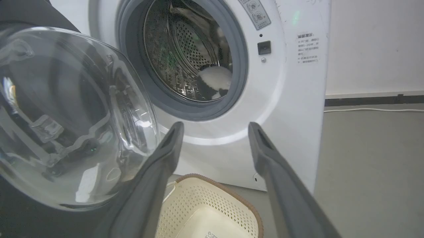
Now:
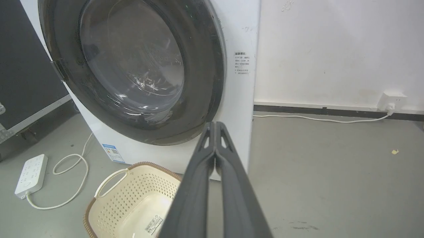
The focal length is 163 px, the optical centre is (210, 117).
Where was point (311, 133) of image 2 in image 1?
[388, 129]
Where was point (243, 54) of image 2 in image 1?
[310, 35]
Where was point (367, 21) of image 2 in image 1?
out of view
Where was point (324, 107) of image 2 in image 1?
[400, 95]
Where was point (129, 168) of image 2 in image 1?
[177, 181]
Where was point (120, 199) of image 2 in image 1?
[171, 214]
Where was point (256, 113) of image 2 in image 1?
hidden
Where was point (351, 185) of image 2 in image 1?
out of view
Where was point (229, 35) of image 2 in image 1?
[288, 14]
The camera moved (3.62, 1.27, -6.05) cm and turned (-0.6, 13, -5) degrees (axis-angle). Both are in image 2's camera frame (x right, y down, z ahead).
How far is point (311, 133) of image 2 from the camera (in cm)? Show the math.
Same point in image 1: (388, 129)
Lens distortion: too large to triangulate
Depth by eye ≈ 81.9 cm
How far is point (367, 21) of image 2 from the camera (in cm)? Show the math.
Same point in image 1: out of view, so can't triangulate
Depth by eye ≈ 64.4 cm
